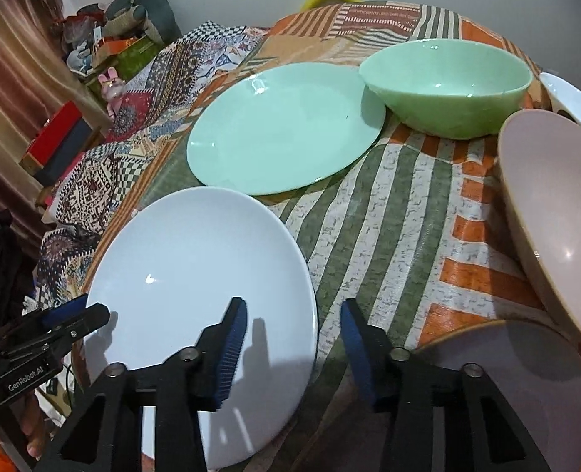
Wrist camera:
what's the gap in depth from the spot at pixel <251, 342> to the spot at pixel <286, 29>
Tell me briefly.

0.346 m behind.

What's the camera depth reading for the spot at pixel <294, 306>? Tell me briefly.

About 0.127 m from the camera.

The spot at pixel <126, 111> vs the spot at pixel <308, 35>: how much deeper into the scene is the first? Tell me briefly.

By about 0.180 m.

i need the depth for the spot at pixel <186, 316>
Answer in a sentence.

I'd say 0.155 m.

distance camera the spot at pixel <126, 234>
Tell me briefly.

Approximately 0.181 m.

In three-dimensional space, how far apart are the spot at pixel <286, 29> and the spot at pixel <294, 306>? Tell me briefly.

~0.643 m

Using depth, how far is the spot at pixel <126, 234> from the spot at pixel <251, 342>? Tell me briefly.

Approximately 0.138 m.

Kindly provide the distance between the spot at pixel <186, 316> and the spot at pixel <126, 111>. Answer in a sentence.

My estimate is 0.796 m.

